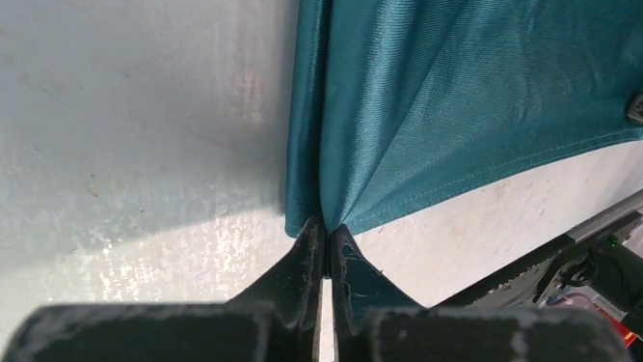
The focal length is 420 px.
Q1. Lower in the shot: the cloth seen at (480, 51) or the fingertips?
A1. the fingertips

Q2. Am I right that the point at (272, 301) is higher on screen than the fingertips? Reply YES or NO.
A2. NO

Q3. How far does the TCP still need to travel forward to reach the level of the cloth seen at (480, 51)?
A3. 5.8 centimeters

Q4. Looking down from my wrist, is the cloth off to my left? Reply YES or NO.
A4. NO

